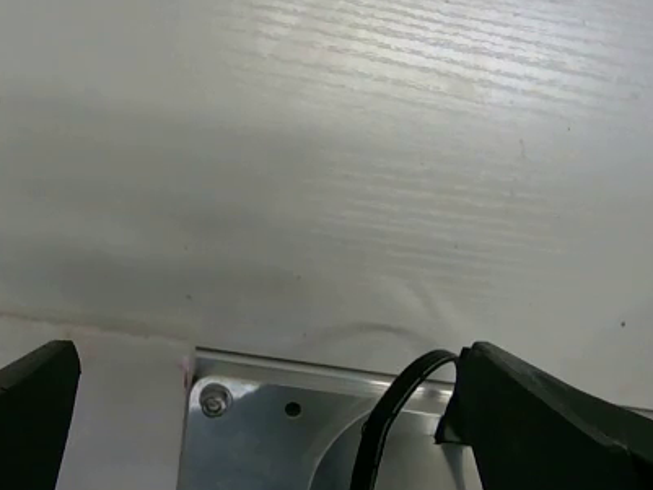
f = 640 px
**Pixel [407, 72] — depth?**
9.0 inches.

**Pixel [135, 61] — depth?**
8.8 inches.

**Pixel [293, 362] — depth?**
9.8 inches.

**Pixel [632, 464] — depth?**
3.2 inches.

